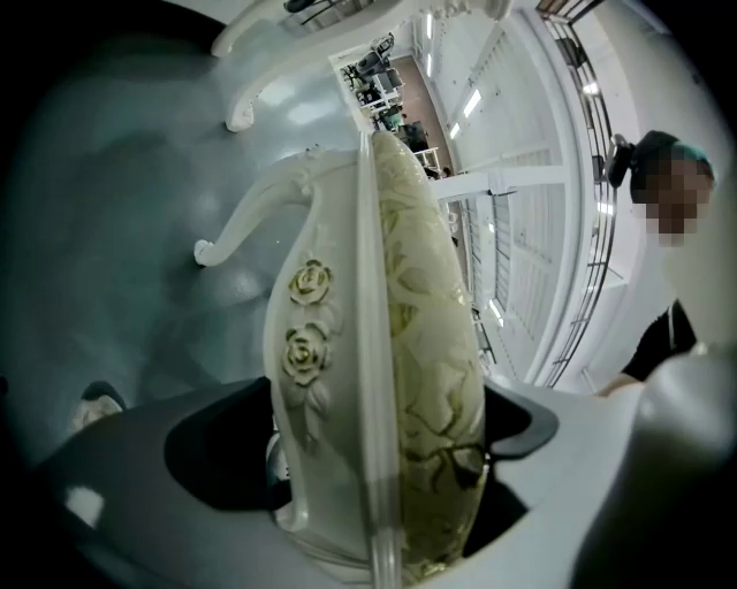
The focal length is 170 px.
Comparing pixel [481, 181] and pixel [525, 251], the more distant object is pixel [525, 251].
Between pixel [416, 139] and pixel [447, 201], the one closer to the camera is pixel [447, 201].
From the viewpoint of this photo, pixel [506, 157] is 231 cm away.
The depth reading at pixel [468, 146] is 351 cm.
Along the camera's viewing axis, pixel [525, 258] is 284 cm out.
